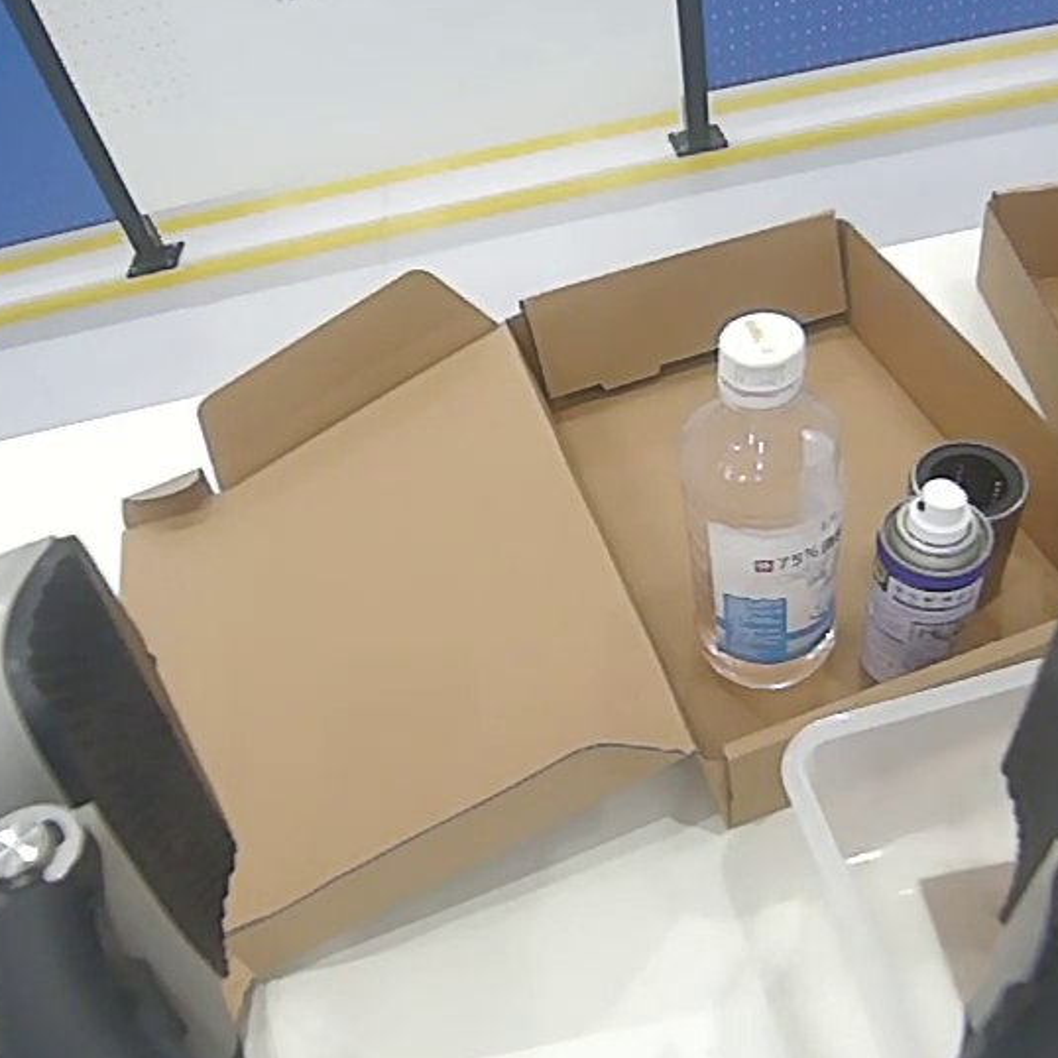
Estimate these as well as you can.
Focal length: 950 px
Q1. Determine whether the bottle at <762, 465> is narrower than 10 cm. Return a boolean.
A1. true

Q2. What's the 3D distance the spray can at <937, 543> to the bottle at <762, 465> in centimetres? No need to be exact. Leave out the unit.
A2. 8

